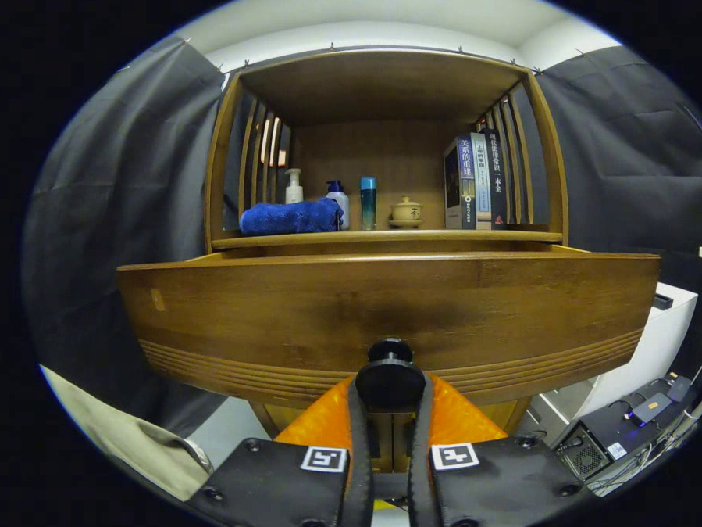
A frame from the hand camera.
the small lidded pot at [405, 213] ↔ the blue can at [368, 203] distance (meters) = 0.095
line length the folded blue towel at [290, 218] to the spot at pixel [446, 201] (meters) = 0.426
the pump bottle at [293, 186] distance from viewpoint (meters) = 0.621
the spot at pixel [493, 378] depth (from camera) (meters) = 0.142
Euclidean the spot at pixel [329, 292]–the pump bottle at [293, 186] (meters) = 0.550
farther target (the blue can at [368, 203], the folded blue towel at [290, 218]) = blue can
